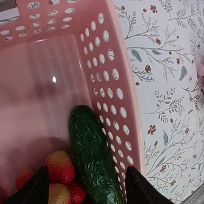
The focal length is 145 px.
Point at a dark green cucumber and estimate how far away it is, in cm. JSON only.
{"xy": [90, 157], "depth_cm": 13.8}
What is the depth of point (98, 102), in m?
0.151
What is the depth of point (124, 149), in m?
0.123
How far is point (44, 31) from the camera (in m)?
0.135
